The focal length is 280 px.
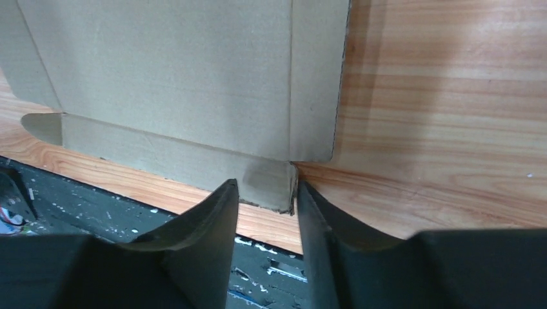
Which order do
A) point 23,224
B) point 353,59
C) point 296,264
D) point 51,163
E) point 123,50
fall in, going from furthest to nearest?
point 23,224, point 51,163, point 296,264, point 123,50, point 353,59

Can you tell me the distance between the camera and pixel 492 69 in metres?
0.093

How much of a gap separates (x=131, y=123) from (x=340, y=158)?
0.137 m

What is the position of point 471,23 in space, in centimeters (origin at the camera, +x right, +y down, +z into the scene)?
(6.6, -4.2, 9.0)

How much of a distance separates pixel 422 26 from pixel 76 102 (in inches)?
8.62

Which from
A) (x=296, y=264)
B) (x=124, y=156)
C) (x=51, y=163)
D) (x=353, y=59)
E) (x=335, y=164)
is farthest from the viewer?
(x=51, y=163)

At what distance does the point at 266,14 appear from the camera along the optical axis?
11.4cm

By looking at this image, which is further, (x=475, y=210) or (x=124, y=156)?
(x=124, y=156)

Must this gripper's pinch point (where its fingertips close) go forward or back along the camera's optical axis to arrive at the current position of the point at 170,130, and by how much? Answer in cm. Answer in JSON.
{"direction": "forward", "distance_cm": 2.0}

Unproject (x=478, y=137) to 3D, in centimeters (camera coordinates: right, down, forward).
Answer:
(7.9, -0.6, 10.4)

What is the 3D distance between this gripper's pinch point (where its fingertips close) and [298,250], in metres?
0.056

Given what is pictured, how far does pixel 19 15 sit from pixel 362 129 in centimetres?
22.9

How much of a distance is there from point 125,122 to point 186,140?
0.167 ft

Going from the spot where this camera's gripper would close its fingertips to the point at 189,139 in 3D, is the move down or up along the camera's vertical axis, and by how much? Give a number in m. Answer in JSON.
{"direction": "up", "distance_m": 0.026}

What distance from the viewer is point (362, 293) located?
0.056 meters

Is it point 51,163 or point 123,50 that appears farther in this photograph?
point 51,163

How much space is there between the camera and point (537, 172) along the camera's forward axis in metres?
0.101

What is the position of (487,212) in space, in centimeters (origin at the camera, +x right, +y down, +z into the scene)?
(9.1, 2.5, 11.5)

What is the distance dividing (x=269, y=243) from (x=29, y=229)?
14.97 inches

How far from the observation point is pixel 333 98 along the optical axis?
4.65 inches

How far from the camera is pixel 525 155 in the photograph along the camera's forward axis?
0.100m

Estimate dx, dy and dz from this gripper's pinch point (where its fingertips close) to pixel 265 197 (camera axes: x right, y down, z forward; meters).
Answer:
(0.003, 0.008, 0.009)

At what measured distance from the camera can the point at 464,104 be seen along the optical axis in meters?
0.101

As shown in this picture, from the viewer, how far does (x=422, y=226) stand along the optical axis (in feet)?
0.428

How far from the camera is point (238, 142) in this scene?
0.495 ft

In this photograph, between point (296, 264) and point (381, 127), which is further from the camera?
point (296, 264)

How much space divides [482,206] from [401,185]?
3.2cm
